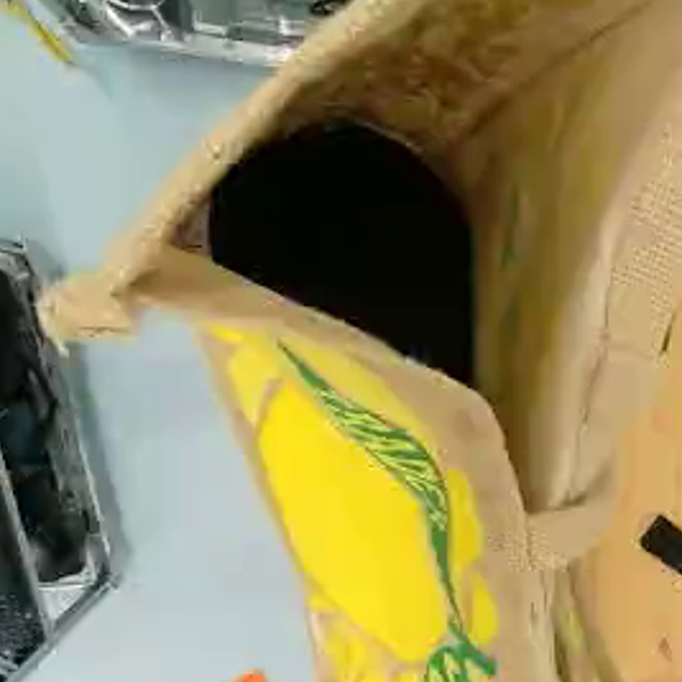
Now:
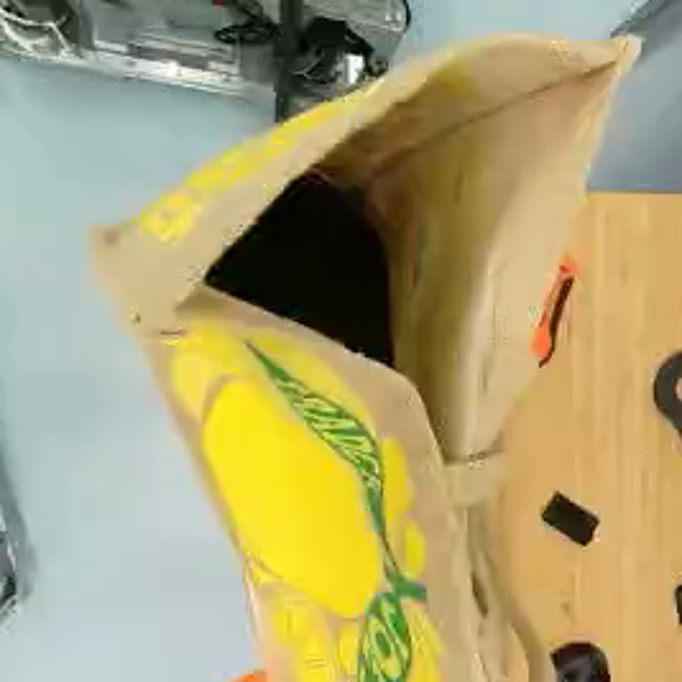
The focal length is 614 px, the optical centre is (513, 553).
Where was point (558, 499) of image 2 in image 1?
[660, 523]
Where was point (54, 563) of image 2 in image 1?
[149, 552]
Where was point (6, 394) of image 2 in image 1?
[106, 385]
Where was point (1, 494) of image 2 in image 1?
[99, 484]
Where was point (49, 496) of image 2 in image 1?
[143, 486]
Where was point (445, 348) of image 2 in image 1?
[538, 354]
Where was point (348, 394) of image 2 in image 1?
[406, 412]
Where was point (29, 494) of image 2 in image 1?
[124, 483]
